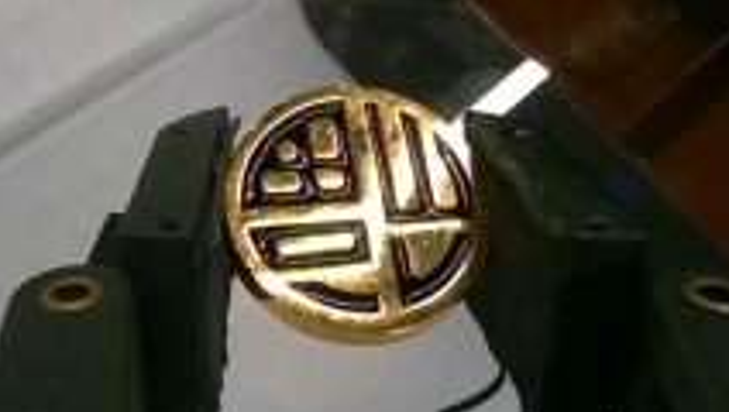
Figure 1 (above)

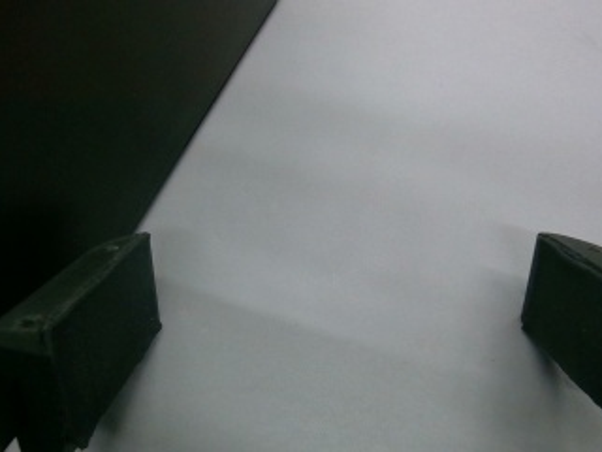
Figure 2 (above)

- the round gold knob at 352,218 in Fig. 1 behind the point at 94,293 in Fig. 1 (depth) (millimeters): 24
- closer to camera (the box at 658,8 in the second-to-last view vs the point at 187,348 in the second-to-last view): point at 187,348 in the second-to-last view
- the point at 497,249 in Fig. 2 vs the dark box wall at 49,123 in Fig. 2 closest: dark box wall at 49,123 in Fig. 2
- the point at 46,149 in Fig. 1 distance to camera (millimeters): 213
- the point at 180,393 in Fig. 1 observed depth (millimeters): 78
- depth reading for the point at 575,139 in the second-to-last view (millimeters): 188
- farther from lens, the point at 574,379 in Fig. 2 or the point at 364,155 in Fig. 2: point at 364,155 in Fig. 2
